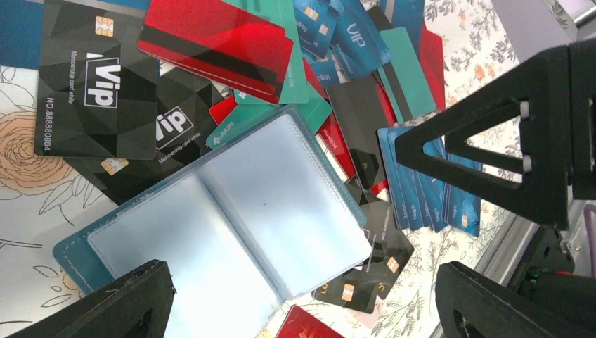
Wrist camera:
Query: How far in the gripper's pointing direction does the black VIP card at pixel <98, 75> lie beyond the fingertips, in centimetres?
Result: 9.6
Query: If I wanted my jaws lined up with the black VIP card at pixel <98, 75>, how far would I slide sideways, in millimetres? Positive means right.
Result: -112
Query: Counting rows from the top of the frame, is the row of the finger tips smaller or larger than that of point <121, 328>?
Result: Smaller
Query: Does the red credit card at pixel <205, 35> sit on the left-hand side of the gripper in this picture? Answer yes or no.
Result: Yes
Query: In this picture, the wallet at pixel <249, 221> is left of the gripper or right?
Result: left
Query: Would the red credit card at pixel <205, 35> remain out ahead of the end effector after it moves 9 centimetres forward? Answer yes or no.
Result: Yes
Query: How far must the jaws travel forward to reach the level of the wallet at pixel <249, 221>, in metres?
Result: 0.072
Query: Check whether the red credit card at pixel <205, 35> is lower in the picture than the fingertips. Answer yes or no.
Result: No
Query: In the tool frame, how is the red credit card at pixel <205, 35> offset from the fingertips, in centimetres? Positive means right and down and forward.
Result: (-6.3, -6.6, 13.8)
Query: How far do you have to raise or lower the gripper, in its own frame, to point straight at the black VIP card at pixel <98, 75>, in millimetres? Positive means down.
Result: -48
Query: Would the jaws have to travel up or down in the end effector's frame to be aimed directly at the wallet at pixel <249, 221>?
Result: down
